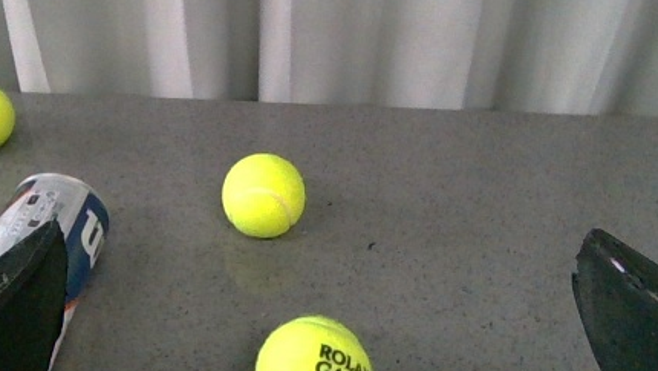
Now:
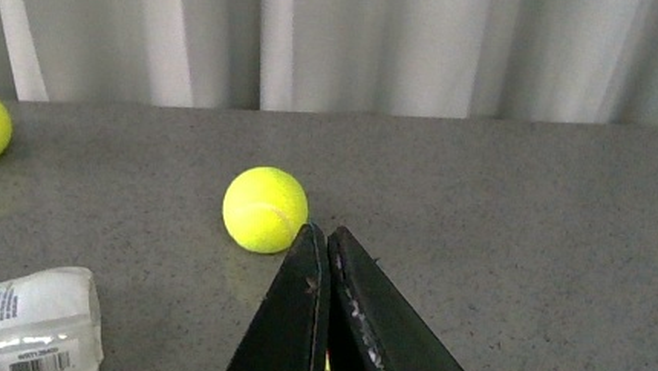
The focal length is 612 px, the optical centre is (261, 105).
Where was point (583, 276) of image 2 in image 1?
[574, 260]
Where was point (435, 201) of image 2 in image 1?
[430, 189]
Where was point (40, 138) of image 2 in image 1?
[42, 128]
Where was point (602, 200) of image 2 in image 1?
[593, 188]
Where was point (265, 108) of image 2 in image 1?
[264, 99]
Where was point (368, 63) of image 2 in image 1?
[364, 56]
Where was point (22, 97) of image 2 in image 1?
[24, 88]
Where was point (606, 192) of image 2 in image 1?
[598, 180]
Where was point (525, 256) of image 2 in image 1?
[517, 241]
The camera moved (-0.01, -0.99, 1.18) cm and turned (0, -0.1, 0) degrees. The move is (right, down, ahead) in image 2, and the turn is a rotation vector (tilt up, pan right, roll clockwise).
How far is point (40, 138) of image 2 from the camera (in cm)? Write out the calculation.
Same point in image 1: (42, 128)
Lens distortion: small
With the camera's turn undone = (42, 128) rotated by (0, 0.1, 0) degrees = (43, 128)
Disparity in y = 128 − 138 = -10 px
Pixels from centre = 128 − 105 = 23 px
Depth = (focal length × move down − pixels from centre × move ahead) / disparity = (612 × (-0.99) − 23 × 1.18) / (-10) = (-605.88 − 27.14) / (-10) = -633.02 / (-10) = 63.3 cm
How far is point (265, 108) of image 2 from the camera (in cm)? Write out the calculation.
Same point in image 1: (264, 99)
Lens distortion: small
With the camera's turn undone = (264, 99) rotated by (0, 0.1, 0) degrees = (265, 99)
Disparity in y = 99 − 108 = -9 px, too small to triangulate
Depth ≈ 71.2 cm
